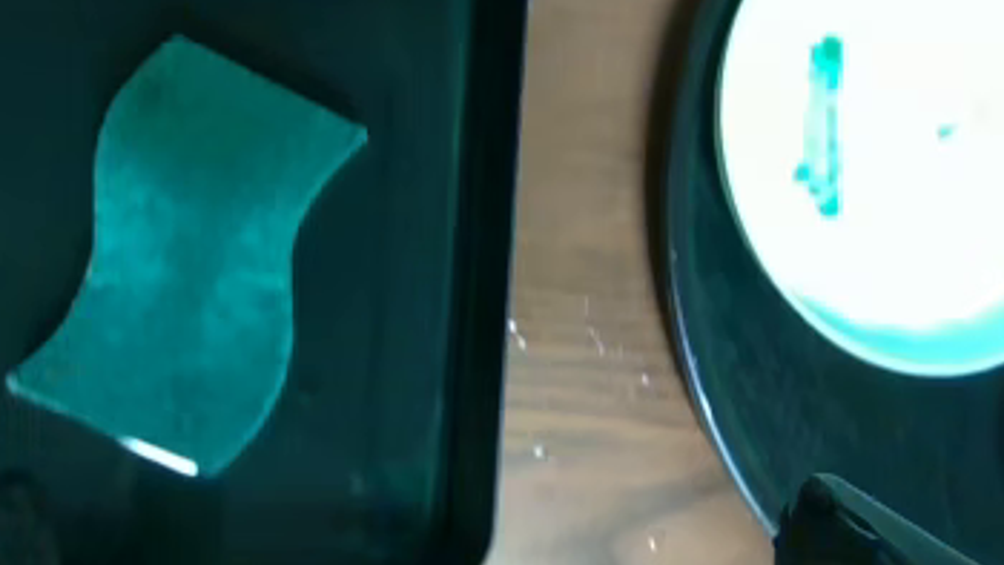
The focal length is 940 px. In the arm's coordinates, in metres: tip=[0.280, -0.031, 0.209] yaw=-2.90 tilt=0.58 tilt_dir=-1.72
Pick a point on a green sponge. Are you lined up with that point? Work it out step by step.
Green sponge: pixel (187, 250)
Spot straight below the gripper: (255, 351)
Error right in the image ~ -0.021 m
Error up in the image ~ 0.031 m
Image right, in the arm's axes = (cos(yaw), sin(yaw)) = (cos(-2.90), sin(-2.90)) = (-0.971, -0.239)
Image up, in the arm's axes = (-sin(yaw), cos(yaw)) = (0.239, -0.971)
Move = error right * image right + error up * image up = -0.021 * (-0.971, -0.239) + 0.031 * (0.239, -0.971) = (0.028, -0.025) m
New position = tip + move = (0.280, -0.031) + (0.028, -0.025) = (0.308, -0.056) m
Length of the move = sqrt(0.028**2 + (-0.025)**2) = 0.038 m
Lined up (within 0.02 m)? 0.038 >= 0.02, so no
